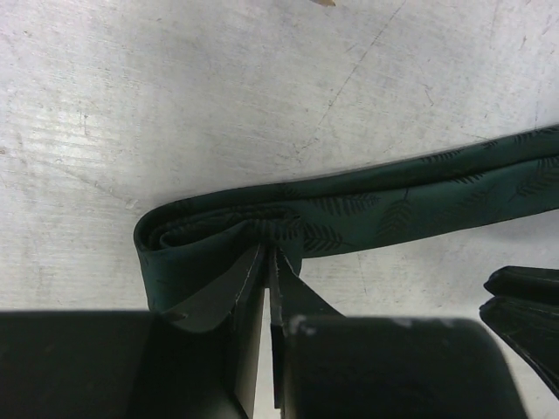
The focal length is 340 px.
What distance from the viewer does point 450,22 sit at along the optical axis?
13.6 centimetres

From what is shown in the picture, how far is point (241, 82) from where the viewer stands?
0.128 meters

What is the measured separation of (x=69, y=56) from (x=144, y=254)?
7.3 cm

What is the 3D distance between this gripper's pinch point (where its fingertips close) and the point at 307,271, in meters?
0.040

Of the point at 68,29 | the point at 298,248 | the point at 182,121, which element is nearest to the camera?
the point at 68,29

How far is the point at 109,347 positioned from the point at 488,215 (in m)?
0.196

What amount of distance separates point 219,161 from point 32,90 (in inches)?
2.63

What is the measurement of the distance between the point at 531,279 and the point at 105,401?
167 millimetres

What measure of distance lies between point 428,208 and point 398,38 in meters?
0.078

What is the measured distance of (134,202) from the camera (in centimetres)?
14.0

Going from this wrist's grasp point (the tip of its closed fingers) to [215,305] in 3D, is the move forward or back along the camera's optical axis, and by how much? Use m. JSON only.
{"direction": "back", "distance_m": 0.067}

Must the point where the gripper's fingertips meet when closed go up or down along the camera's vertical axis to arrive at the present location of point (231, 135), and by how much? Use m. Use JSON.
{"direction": "up", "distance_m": 0.048}

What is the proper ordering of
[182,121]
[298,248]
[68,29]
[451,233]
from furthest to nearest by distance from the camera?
1. [451,233]
2. [298,248]
3. [182,121]
4. [68,29]

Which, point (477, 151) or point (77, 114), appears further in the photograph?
point (477, 151)

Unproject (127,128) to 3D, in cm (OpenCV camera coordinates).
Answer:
(-5.5, -3.1, 12.6)

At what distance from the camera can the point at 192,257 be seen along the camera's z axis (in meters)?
0.137

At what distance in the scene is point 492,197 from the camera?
17.4 centimetres

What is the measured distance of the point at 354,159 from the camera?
0.155 metres

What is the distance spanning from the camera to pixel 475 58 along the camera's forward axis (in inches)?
5.75

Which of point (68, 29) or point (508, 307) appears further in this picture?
point (508, 307)

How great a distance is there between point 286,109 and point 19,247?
12.1 cm

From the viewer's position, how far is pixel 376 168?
0.522 ft

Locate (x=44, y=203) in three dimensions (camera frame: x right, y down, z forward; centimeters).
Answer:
(-9.0, -0.4, 13.1)

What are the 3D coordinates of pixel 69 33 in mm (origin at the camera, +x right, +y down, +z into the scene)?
(-66, -57, 107)

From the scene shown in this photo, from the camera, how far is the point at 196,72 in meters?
0.122

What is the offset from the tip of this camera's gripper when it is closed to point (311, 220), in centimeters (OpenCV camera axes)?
(2.0, -1.4, 0.6)

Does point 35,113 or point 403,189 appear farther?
point 403,189
